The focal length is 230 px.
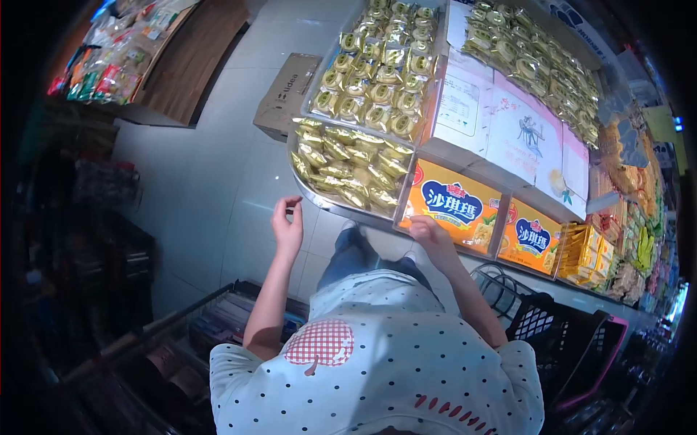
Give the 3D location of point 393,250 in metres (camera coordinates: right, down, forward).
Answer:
(0.247, 0.152, 1.397)

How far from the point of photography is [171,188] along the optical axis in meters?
1.272

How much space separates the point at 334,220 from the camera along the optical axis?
1.779 metres

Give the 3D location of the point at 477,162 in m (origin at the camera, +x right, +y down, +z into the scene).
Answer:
(0.284, -0.148, 0.445)

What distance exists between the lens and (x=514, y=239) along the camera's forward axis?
51.8 centimetres

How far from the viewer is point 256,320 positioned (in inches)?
14.32

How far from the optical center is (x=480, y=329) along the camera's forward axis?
330mm

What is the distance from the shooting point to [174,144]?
1.206 metres

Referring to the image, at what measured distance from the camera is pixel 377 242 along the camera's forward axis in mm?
1407

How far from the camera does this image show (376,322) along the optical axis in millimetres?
241

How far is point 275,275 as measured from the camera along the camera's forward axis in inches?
15.30

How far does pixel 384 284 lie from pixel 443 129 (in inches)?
12.85

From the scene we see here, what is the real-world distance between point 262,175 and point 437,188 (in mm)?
1237

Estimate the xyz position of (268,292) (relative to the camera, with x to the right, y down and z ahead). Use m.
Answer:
(-0.160, 0.124, 0.383)
